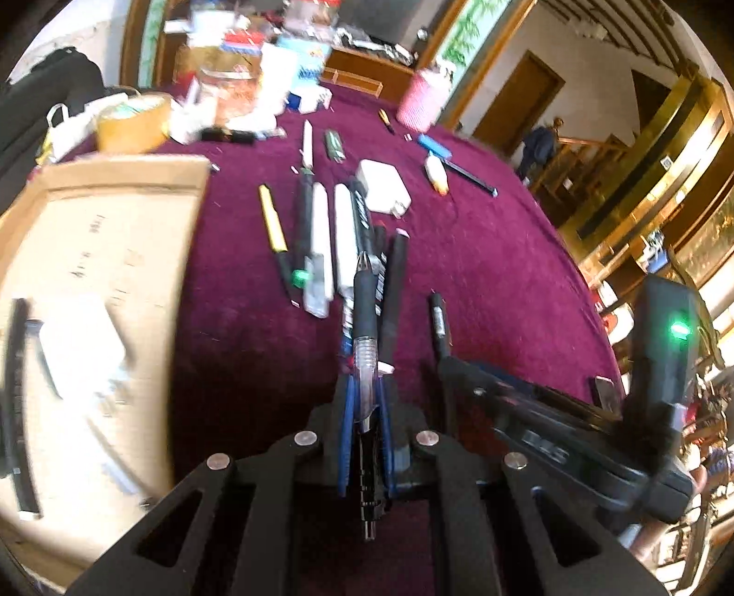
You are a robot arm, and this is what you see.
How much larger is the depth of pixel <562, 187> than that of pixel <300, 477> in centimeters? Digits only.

259.7

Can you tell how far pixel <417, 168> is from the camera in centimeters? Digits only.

41.1

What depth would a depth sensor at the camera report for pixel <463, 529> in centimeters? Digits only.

4.2

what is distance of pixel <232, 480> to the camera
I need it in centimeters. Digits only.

5.9

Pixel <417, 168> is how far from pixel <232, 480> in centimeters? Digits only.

44.8

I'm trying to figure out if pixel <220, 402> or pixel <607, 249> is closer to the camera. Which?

pixel <220, 402>

